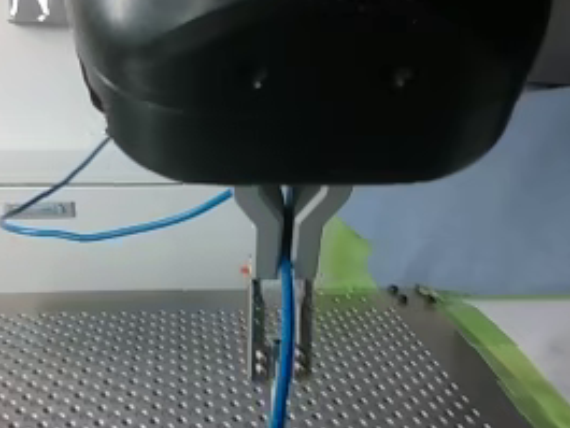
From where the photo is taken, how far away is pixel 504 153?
3.616 ft

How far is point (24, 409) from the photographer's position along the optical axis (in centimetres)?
47.0

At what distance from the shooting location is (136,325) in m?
0.63

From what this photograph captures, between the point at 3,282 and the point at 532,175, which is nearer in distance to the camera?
the point at 532,175

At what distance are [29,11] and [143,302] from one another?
870 mm

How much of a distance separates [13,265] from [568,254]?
89.6cm

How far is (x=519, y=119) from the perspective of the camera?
3.821 feet

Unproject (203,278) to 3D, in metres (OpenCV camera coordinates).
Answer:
(-0.150, 0.119, 1.192)

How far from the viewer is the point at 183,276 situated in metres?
1.19

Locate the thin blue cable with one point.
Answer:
[285,319]

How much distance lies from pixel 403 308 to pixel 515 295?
154 mm

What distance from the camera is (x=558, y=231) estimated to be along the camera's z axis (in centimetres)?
96.6

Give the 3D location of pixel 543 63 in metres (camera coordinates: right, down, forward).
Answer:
(0.467, -0.273, 1.249)

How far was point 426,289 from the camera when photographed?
0.75 metres

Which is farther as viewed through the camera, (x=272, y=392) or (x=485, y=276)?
(x=485, y=276)

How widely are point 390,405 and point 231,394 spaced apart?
123mm

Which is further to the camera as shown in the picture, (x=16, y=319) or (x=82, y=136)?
(x=82, y=136)

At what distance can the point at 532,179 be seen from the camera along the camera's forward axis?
41.30 inches
